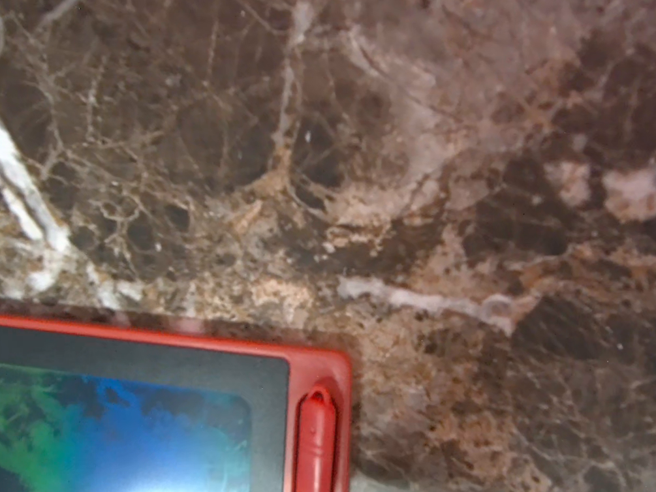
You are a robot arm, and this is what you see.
The camera is separated from the red stylus at column 315, row 451 by 10.2 centimetres.
The vector from the red stylus at column 315, row 451 to point column 319, row 205 has a length of 5.6 centimetres.
Looking through the camera, point column 286, row 69 is about 10.9 centimetres away.
Relative to the camera, point column 319, row 205 sits at a depth of 10.8 centimetres.
Measured in 3D, the distance from point column 72, row 322 to point column 98, row 113 is 5.1 centimetres.
Point column 72, row 322 appears at a camera distance of 11.8 centimetres.
